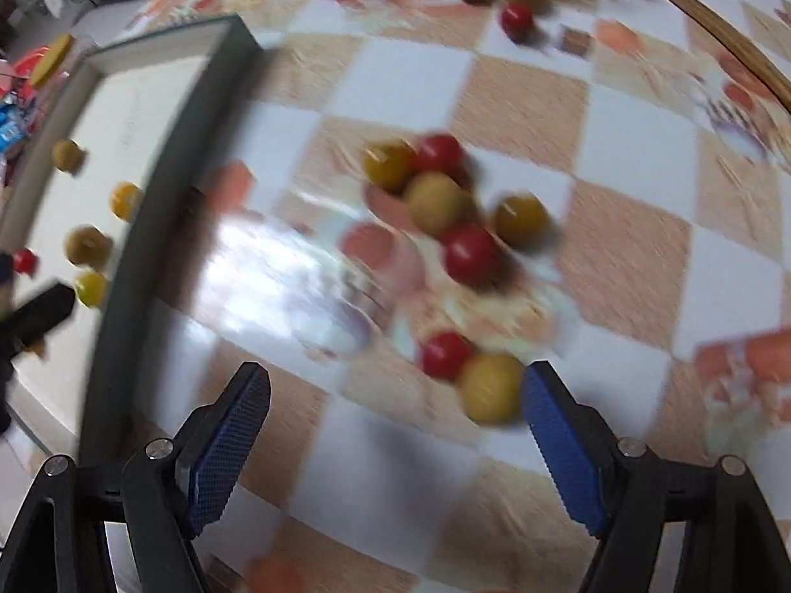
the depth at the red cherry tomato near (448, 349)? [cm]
14 cm
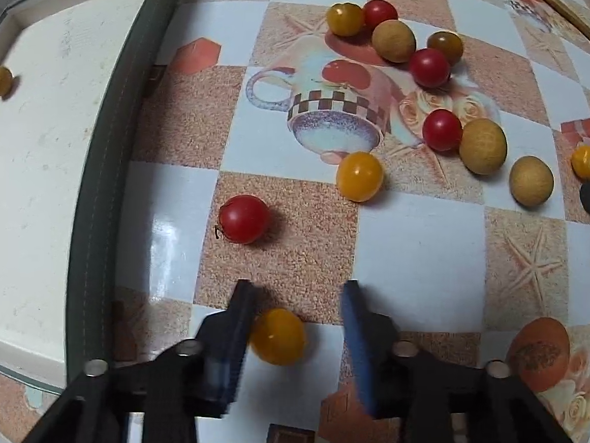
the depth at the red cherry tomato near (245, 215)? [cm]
12 cm
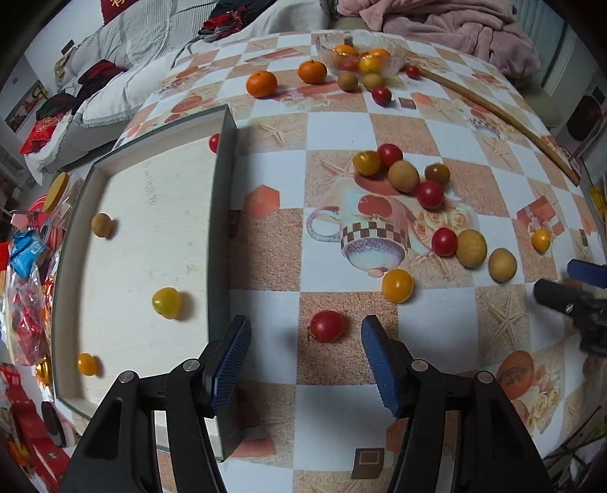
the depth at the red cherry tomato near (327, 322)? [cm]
13 cm
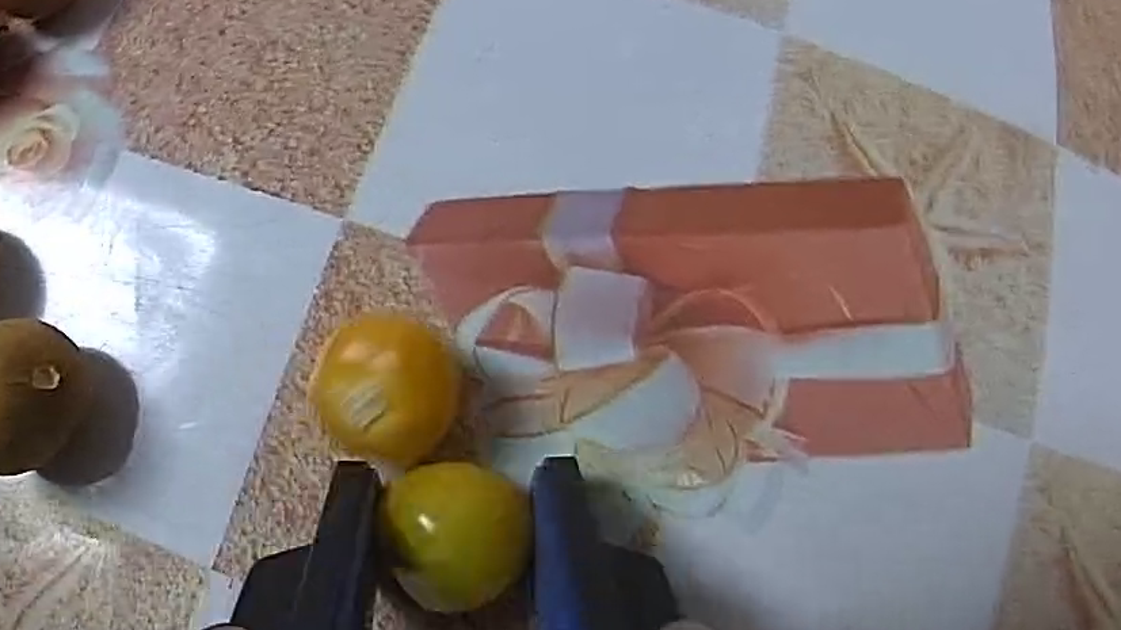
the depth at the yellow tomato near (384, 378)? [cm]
12 cm
